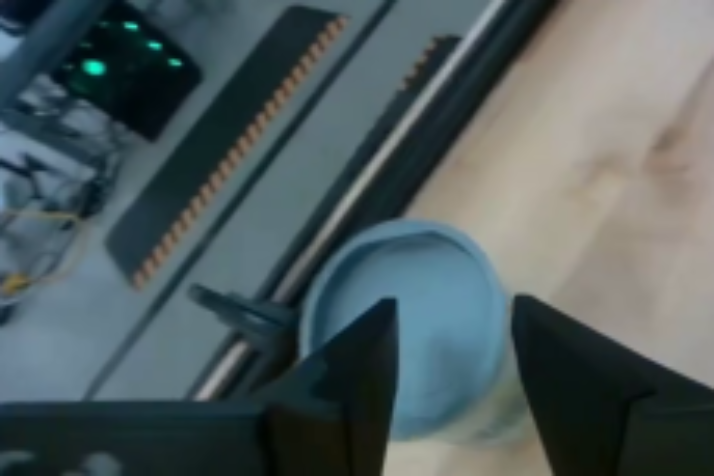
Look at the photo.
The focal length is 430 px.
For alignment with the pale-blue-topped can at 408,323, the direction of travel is left.
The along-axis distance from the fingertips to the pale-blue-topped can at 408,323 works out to 1.8 cm.
